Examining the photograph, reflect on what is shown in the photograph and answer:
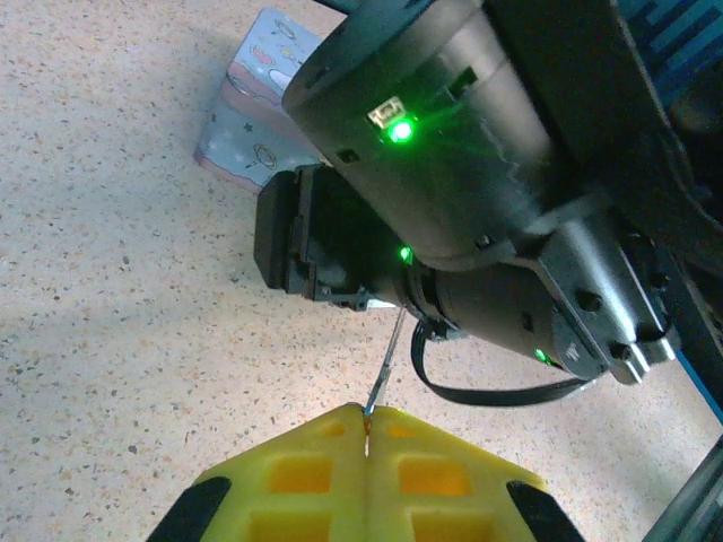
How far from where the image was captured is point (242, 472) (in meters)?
0.066

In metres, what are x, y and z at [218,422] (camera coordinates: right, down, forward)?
(-0.076, 0.081, 0.233)

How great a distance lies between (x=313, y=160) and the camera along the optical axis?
310 mm

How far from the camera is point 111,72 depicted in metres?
0.321

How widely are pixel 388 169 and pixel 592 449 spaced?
420 millimetres

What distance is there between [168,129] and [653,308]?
1.055 ft

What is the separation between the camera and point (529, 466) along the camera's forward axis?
348mm

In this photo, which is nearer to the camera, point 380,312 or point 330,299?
point 330,299

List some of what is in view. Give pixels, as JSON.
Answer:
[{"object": "key", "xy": [386, 366]}]

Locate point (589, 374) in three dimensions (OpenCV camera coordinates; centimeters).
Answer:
(6.9, 3.1, 13.2)

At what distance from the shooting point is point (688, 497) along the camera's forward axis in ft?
1.505

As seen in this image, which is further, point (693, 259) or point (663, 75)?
point (663, 75)

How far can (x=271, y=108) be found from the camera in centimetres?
28.0

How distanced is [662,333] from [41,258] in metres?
0.275

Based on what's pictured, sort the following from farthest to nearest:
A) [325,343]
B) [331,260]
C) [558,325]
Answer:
[325,343], [331,260], [558,325]

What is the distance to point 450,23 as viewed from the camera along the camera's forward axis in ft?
0.256

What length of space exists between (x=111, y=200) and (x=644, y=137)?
0.906 feet

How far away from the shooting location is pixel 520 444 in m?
0.356
